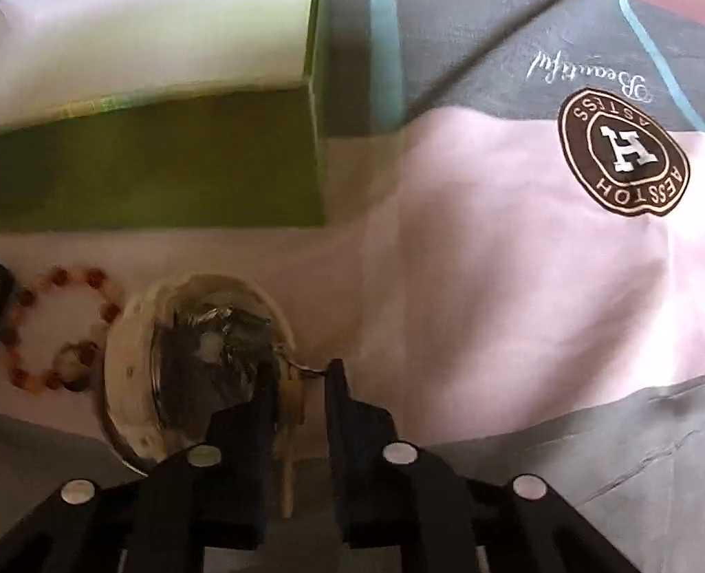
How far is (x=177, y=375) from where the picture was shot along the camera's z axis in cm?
10.6

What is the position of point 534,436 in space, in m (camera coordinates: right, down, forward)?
(0.064, 0.052, 0.131)

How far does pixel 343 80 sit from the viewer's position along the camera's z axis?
182 mm

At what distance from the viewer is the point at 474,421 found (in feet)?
0.440

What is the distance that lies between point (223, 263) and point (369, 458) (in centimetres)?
9.7

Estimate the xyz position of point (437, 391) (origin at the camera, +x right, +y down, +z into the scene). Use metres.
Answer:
(0.029, 0.035, 0.138)

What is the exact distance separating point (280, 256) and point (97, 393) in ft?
0.285

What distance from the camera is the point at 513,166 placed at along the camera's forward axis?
6.61 inches

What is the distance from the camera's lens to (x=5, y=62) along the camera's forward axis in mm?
199

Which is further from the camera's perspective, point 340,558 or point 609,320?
point 609,320

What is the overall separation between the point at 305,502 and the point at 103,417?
0.257ft

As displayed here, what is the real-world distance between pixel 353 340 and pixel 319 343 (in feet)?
0.038

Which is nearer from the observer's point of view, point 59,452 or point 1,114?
point 59,452

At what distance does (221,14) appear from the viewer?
0.201m

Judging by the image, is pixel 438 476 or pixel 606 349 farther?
pixel 606 349

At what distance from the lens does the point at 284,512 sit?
0.121 meters

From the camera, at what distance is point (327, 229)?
156 mm
